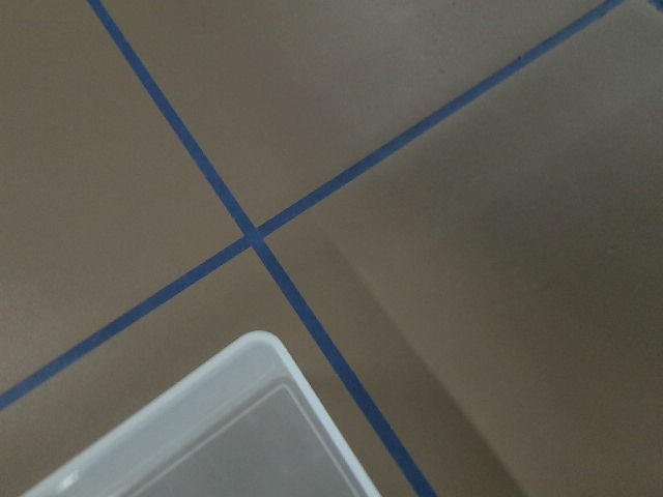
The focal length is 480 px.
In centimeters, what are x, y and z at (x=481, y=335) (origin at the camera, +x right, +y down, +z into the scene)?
(10.3, 5.8, 33.1)

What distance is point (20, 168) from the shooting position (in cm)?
39.1

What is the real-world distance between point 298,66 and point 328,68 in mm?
26

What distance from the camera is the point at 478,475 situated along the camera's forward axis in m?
0.303

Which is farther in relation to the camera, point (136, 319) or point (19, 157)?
point (19, 157)

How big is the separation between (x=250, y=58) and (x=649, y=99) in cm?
33.1

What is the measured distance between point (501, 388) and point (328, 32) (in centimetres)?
32.2

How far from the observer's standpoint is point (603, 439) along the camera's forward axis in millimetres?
307

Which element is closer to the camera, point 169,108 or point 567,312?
point 567,312

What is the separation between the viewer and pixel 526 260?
34.8 centimetres

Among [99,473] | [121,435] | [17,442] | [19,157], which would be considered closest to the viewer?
[121,435]

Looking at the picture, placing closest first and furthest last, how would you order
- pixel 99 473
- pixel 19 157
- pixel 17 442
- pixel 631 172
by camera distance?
pixel 99 473 < pixel 17 442 < pixel 631 172 < pixel 19 157

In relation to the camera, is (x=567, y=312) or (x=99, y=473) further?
(x=567, y=312)

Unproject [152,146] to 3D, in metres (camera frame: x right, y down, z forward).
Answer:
(-0.146, -0.085, 0.392)

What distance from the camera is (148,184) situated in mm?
381

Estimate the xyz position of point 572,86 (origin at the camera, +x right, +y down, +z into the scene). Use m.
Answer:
(0.197, -0.135, 0.393)

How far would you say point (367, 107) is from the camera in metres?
0.396

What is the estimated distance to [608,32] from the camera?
1.342 feet

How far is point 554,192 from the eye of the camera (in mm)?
364

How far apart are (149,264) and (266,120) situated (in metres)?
0.148

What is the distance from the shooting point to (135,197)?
37.8cm

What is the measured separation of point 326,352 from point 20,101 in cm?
34.0

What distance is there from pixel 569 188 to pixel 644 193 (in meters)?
0.056
